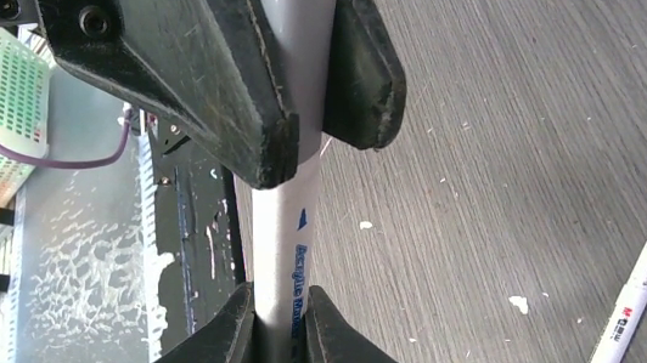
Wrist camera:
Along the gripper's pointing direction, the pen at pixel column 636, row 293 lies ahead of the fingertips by 3 centimeters.
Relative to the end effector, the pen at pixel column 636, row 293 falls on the right.
